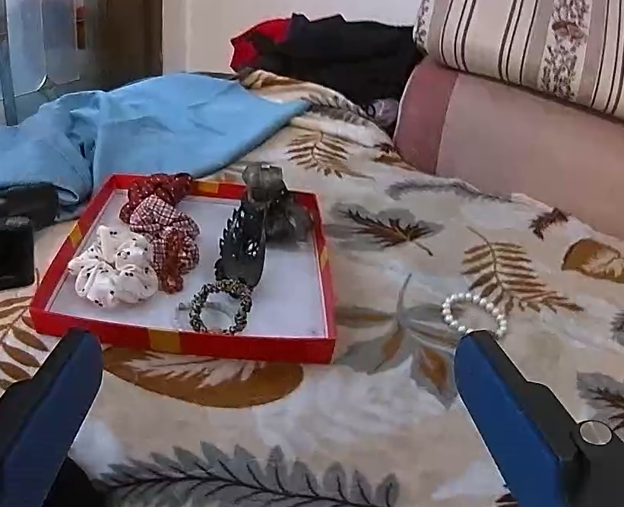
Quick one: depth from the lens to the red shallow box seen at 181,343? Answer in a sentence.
The red shallow box seen at 181,343 lies at roughly 36.3cm from the camera.
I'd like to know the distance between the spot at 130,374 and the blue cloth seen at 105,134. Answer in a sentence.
The distance from the spot at 130,374 to the blue cloth seen at 105,134 is 42.4cm.
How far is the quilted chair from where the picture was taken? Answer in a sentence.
No quilted chair in view, so I can't say.
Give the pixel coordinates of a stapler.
I can't tell, because I don't see any stapler.
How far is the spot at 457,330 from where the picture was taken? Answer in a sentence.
In camera coordinates, the spot at 457,330 has a depth of 44.4cm.
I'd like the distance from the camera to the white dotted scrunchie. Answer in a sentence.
Relative to the camera, the white dotted scrunchie sits at a depth of 39.6cm.
